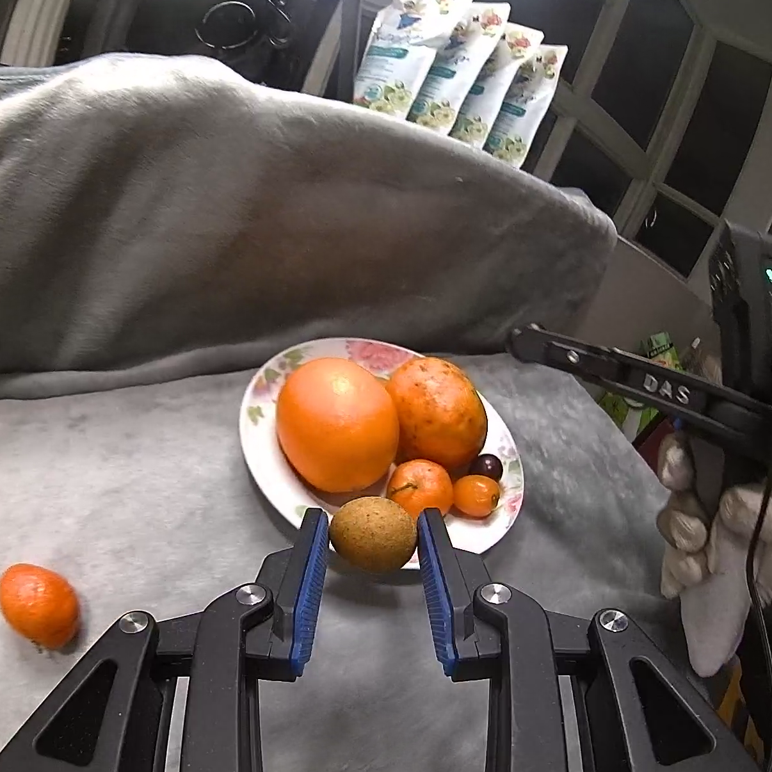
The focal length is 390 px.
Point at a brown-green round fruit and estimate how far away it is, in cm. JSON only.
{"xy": [372, 533], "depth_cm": 11.9}
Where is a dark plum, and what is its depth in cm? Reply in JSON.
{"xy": [488, 466], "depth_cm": 22.7}
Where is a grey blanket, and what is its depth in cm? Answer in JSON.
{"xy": [125, 197], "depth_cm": 16.3}
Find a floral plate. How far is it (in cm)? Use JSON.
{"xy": [258, 402], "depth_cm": 22.2}
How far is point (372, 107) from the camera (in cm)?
33.7
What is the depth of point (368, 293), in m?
0.298
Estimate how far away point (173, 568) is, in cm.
16.3
